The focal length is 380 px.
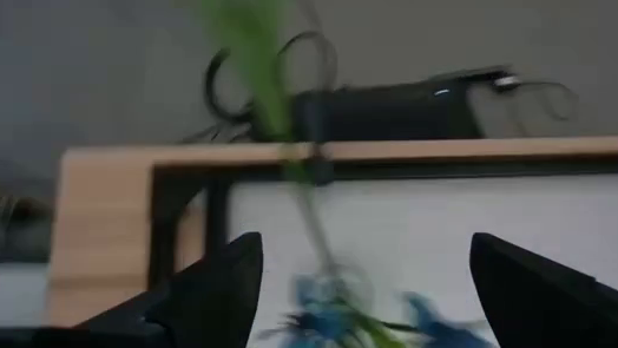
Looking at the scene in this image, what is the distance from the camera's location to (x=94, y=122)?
1.383 m

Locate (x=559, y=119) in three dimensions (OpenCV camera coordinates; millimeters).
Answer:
(868, -189, 1261)

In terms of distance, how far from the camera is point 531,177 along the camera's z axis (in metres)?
0.380

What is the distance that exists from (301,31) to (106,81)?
2.351 feet

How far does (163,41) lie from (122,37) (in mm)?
156

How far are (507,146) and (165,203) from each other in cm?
35.3

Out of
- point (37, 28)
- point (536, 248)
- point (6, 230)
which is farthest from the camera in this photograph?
point (37, 28)

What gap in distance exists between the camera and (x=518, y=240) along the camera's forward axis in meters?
0.368

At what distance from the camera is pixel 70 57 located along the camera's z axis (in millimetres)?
1450

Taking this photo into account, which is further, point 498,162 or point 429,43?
point 429,43

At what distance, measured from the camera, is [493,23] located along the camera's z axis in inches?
53.50

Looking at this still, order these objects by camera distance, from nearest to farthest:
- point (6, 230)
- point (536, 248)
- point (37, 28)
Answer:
point (536, 248) → point (6, 230) → point (37, 28)

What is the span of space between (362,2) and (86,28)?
40.15 inches

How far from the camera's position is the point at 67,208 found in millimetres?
416

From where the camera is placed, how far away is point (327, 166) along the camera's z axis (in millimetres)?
377

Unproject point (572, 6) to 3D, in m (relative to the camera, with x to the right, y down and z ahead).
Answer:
(0.973, -0.619, 1.350)

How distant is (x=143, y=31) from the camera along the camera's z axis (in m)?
1.449

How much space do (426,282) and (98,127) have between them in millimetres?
1341

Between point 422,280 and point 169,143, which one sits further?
point 169,143

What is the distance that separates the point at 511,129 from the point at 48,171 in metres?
1.585

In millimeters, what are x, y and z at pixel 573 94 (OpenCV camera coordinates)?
(930, -278, 1277)

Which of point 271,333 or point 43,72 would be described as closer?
point 271,333

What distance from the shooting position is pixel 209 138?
52.16 inches
